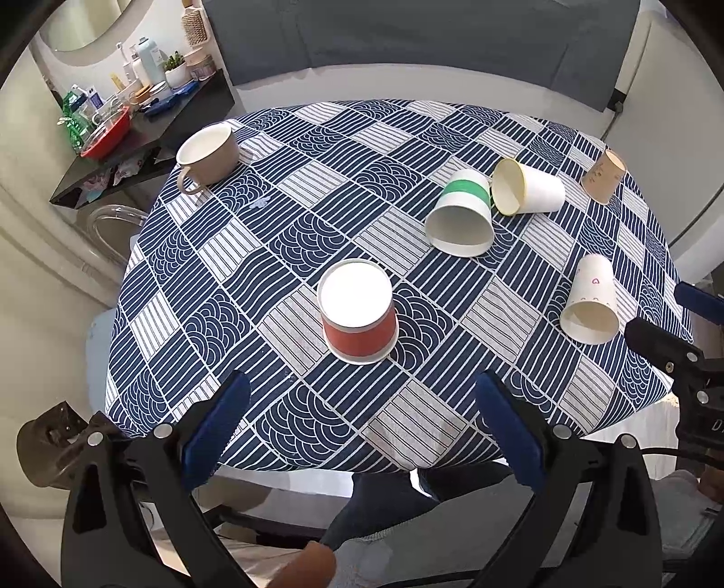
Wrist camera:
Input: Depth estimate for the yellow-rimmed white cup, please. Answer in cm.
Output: 26.8
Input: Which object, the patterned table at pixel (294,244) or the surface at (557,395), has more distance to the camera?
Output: patterned table at pixel (294,244)
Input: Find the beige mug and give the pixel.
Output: (208,154)
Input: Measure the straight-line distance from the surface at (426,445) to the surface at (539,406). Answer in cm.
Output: 12.5
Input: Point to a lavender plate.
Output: not found
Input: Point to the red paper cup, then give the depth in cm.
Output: (360,312), 19.0 cm
